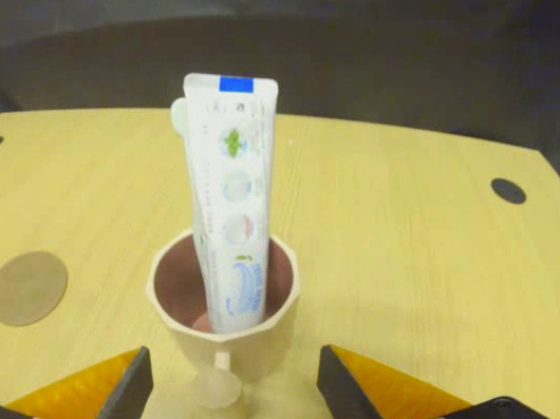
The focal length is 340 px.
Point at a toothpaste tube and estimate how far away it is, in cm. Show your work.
Position in the image: (231, 100)
Opposite edges: (193, 203), (268, 205)
Size in pixels = √((268 - 193)² + (205 - 203)²) = 75 px
True size ≈ 3.7 cm
Depth = focal length · true size / size in pixels = 340 · 3.7 / 75 = 16.8 cm
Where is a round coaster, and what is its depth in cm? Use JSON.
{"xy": [25, 288], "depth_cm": 27.3}
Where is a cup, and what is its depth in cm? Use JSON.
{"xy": [237, 357], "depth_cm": 15.6}
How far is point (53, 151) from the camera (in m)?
0.471
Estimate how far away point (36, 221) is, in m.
0.348
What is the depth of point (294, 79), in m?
0.450
